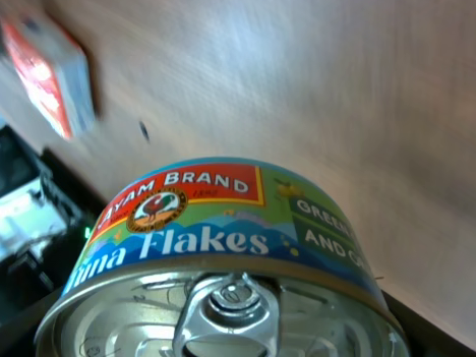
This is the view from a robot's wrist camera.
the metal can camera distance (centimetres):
5
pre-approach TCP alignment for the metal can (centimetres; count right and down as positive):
[+0, -3]
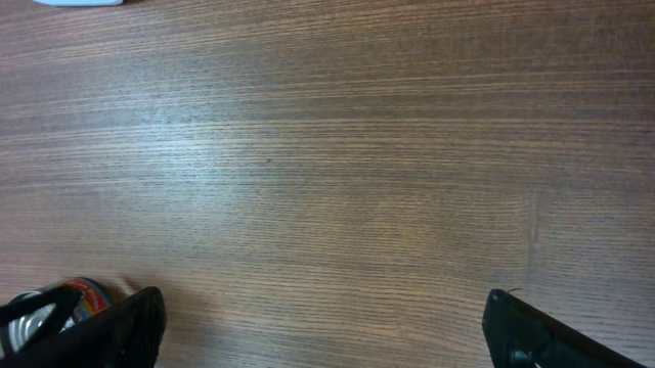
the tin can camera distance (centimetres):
25
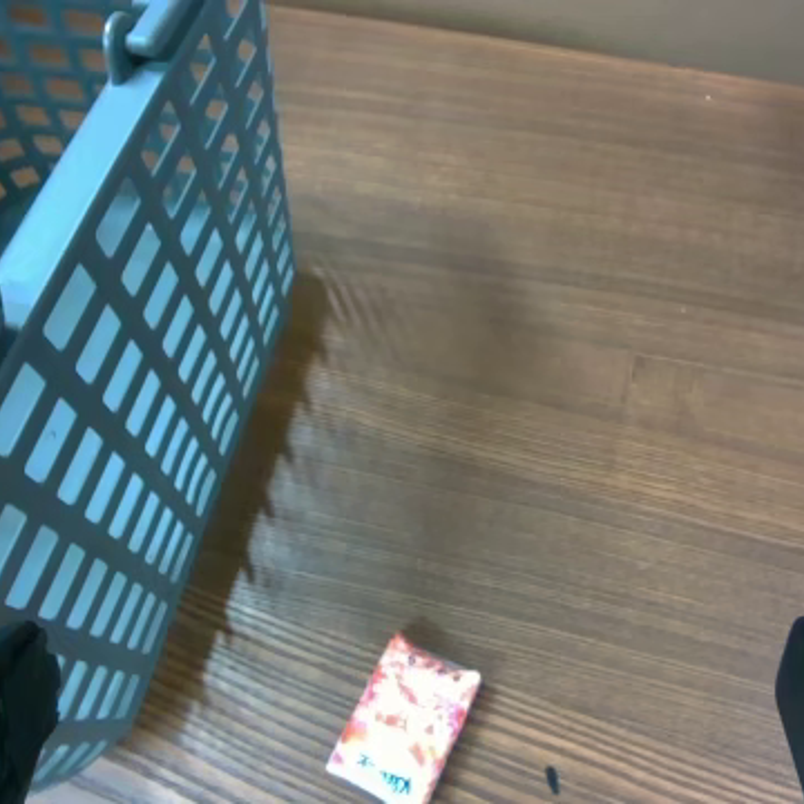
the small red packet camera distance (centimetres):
35
